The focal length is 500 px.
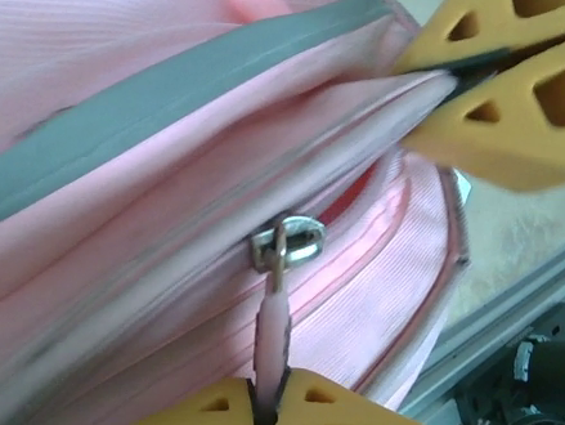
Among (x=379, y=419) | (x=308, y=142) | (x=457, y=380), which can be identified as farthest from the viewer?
(x=457, y=380)

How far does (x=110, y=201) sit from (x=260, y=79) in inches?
1.45

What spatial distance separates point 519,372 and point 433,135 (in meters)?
0.398

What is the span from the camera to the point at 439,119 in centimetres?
10.4

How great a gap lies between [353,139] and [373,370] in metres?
0.056

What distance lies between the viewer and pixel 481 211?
45.3 centimetres

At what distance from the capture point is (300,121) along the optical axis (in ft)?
0.333

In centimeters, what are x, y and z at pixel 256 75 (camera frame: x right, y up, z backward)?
(-0.5, 2.6, -9.7)

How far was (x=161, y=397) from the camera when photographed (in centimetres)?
9.1

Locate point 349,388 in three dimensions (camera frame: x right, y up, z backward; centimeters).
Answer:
(1.5, -4.0, -11.4)

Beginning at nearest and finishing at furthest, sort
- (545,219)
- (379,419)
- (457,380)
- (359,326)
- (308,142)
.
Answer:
(379,419) → (308,142) → (359,326) → (457,380) → (545,219)

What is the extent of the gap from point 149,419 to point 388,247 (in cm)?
7.2

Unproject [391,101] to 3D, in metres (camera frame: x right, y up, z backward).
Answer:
(0.021, 0.022, -0.099)

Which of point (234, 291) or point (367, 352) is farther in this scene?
point (367, 352)

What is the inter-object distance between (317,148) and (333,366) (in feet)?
0.165

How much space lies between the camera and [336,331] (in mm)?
114

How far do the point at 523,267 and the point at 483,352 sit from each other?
10.5 cm

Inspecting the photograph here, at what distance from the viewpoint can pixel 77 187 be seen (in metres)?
0.082

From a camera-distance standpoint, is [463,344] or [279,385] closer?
[279,385]

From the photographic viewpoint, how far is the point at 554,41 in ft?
0.315

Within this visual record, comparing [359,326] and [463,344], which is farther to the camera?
[463,344]

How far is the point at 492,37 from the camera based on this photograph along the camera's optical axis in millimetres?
97

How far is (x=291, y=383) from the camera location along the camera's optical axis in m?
0.085
